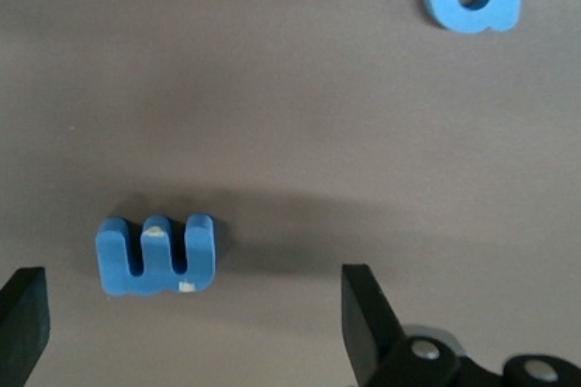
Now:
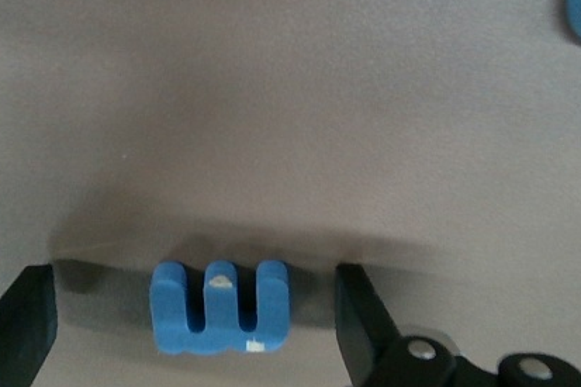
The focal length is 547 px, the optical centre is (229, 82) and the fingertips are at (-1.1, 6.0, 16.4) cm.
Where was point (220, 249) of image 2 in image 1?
[156, 205]
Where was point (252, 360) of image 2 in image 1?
[186, 298]
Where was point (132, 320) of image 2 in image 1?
[84, 266]
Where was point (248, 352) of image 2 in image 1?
[181, 292]
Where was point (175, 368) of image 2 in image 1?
[120, 307]
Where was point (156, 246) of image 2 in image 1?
[103, 204]
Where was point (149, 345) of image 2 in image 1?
[98, 288]
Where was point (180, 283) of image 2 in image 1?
[122, 235]
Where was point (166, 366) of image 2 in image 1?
[113, 306]
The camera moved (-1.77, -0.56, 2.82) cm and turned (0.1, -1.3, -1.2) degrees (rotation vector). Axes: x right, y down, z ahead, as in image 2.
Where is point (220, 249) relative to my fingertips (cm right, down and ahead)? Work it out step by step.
Match in image 1: (156, 205)
Lens distortion: small
With the camera's turn undone = (156, 205) rotated by (-0.1, 1.3, 1.2) degrees = (166, 204)
Disparity in x = 166 − 220 = -54 px
Pixels from centre = 166 − 229 = -63 px
Depth = (focal length × move right − pixels from centre × move ahead) / disparity = (547 × (-1.77) − (-63) × 2.82) / (-54) = (-968.19 − (-177.66)) / (-54) = -790.53 / (-54) = 14.6 cm
Right of the camera = (x − centre x) × depth / focal length = (220 − 229) × 14.6 / 547 = -0.2 cm
Down from the camera = (y − centre y) × depth / focal length = (249 − 82) × 14.6 / 547 = 4.5 cm
Offset = (right, down, depth) − fingertips = (-0.2, 4.5, 14.6) − (-1.1, 6.0, 16.4) = (0.9, -1.5, -1.8) cm
If I closed now, would that point be between the fingertips? maybe
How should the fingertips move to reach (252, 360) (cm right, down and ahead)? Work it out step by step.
Match in image 1: (186, 298)
Lens distortion: small
With the camera's turn undone = (186, 298) rotated by (-0.1, 1.3, 1.2) degrees = (194, 298)
Disparity in y = 298 − 360 = -62 px
Pixels from centre = 298 − 82 = 216 px
Depth = (focal length × move down − pixels from centre × move ahead) / disparity = (547 × (-0.56) − 216 × 2.82) / (-62) = (-306.32 − 609.12) / (-62) = -915.44 / (-62) = 14.8 cm
Right of the camera = (x − centre x) × depth / focal length = (252 − 229) × 14.8 / 547 = 0.6 cm
Down from the camera = (y − centre y) × depth / focal length = (360 − 82) × 14.8 / 547 = 7.5 cm
Offset = (right, down, depth) − fingertips = (0.6, 7.5, 14.8) − (-1.1, 6.0, 16.4) = (1.7, 1.5, -1.6) cm
If I closed now, would that point be between the fingertips? maybe
